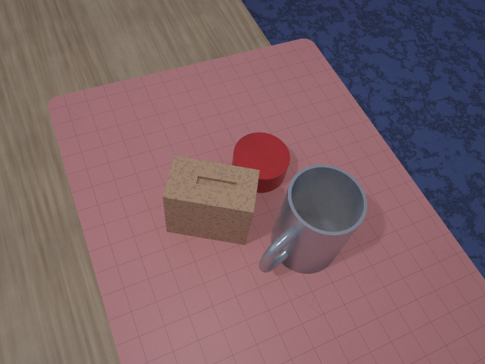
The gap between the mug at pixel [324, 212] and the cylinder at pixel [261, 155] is 3.2cm.
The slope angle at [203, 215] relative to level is 90°.
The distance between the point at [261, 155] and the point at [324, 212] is 9.0cm.
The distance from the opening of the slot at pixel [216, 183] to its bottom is 0.4cm.
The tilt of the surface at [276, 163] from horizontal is 0°.
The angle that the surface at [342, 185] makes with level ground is 90°.
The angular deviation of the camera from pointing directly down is 32°.
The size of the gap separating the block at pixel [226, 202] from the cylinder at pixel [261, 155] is 1.8cm.
